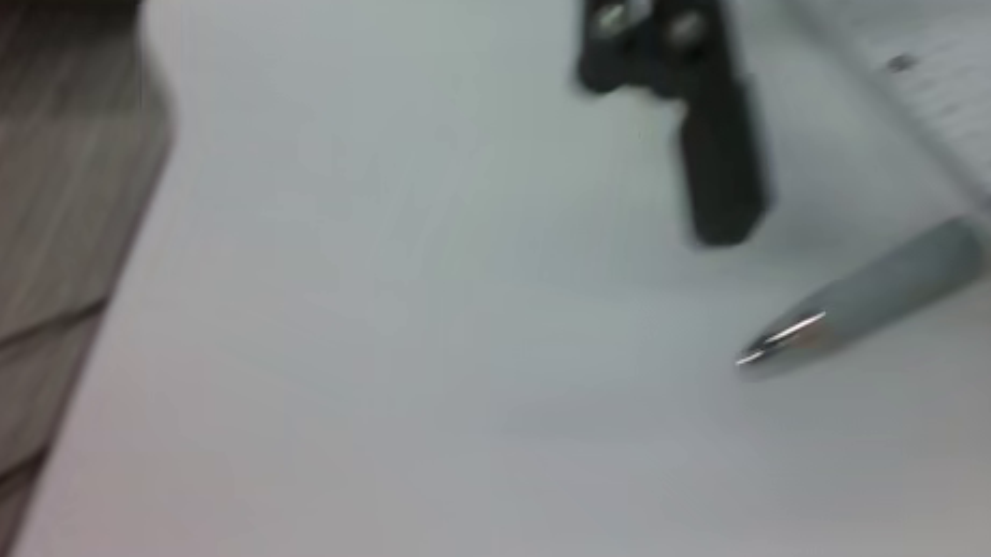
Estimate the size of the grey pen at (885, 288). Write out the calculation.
Real size ≈ 5.8 cm
Edges: (737, 363), (987, 238)
Size in pixels = √((987 - 737)² + (363 - 238)²) = 280 px
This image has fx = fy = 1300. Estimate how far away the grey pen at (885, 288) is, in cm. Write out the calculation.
Depth = focal length · real size / size in pixels = 1300 · 5.8 / 280 = 26.9 cm
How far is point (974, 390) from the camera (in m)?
0.253
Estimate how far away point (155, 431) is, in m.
0.261
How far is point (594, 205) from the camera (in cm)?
29.3
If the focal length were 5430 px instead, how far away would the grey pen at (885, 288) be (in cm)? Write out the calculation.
Depth = focal length · real size / size in pixels = 5430 · 5.8 / 280 = 112.5 cm
